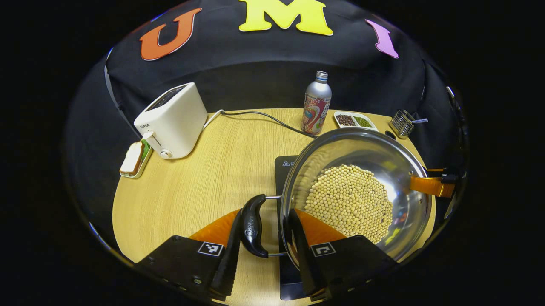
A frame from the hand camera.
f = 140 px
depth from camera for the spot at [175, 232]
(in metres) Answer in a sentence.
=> The camera sees the spot at [175, 232] at a depth of 0.196 metres.
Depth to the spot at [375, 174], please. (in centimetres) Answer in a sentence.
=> The spot at [375, 174] is at a depth of 20.9 centimetres.
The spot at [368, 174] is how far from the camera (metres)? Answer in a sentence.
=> The distance between the lens and the spot at [368, 174] is 0.213 metres.
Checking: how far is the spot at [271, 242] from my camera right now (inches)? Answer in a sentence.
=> Along the camera's viewing axis, the spot at [271, 242] is 7.7 inches out.
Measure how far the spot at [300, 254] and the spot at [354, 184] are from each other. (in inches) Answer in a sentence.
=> As the crow flies, the spot at [300, 254] to the spot at [354, 184] is 7.2 inches.
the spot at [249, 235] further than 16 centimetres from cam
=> No
